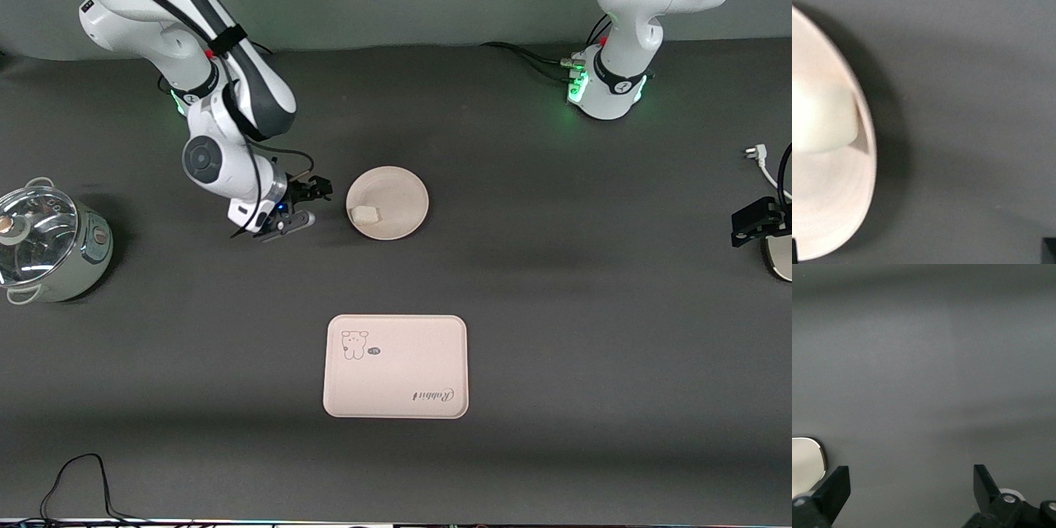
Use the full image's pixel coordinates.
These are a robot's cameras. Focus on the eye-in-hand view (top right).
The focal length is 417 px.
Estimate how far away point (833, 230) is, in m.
0.290
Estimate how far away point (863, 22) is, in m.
0.251
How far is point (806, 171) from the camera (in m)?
0.298
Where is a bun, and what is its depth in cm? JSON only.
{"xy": [815, 116], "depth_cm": 24.2}
